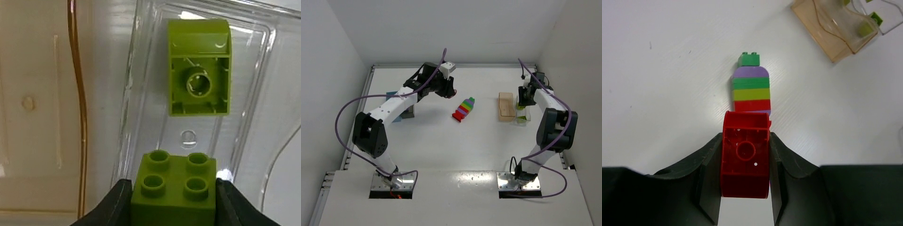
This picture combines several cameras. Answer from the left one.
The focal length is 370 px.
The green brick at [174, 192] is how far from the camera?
14.0 centimetres.
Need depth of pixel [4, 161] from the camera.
22.9 centimetres.
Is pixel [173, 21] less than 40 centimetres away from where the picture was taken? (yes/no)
Yes.
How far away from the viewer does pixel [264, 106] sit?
21.7 centimetres.
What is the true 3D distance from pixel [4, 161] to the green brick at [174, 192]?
13.1 centimetres.
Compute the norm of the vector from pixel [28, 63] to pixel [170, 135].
8.9 centimetres.
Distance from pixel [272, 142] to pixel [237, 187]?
3.6 centimetres.
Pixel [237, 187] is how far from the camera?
23.2 centimetres.
